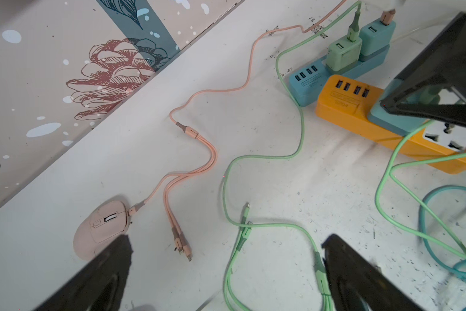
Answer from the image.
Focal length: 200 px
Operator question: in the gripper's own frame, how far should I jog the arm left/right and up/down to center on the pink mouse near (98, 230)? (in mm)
Left by 208 mm, down by 198 mm.

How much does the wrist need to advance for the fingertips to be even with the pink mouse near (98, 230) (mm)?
161 mm.

